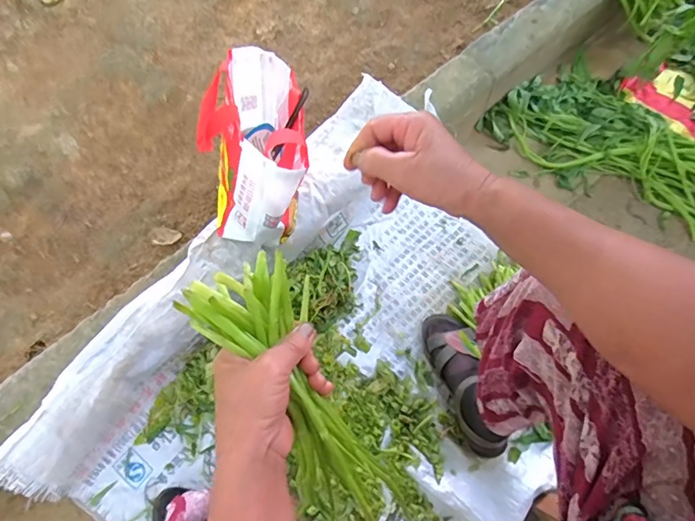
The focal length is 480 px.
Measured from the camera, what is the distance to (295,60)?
1.017 meters

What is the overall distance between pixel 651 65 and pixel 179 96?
3.267 ft

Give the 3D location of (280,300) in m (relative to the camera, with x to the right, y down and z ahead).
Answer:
(-0.051, 0.030, 0.362)

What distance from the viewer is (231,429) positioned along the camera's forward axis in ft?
1.036

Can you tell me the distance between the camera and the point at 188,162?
894mm

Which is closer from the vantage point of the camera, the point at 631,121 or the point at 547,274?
the point at 547,274

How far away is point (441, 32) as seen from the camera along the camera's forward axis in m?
1.058

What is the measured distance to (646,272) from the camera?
1.119ft

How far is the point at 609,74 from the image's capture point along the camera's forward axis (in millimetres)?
1126

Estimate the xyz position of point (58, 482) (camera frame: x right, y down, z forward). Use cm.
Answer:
(-40.9, 31.5, 68.0)

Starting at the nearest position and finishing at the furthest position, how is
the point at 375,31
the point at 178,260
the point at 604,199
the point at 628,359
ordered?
the point at 628,359
the point at 178,260
the point at 604,199
the point at 375,31

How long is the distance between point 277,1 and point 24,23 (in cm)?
55.3

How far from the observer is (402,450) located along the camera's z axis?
30.04 inches

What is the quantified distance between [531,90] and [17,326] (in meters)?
1.101

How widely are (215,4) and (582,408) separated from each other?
1.090 meters

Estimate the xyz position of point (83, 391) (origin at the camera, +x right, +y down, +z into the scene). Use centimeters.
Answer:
(-36.8, 18.2, 66.9)

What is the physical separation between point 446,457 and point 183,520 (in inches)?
17.65

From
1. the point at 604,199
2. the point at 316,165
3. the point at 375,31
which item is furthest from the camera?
the point at 375,31

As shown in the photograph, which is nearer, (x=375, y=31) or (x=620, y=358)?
(x=620, y=358)

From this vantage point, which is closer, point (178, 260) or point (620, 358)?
point (620, 358)

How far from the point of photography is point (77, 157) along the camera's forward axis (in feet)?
2.973

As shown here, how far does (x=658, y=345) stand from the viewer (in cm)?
33.5

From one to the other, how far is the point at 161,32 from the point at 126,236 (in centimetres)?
50.3
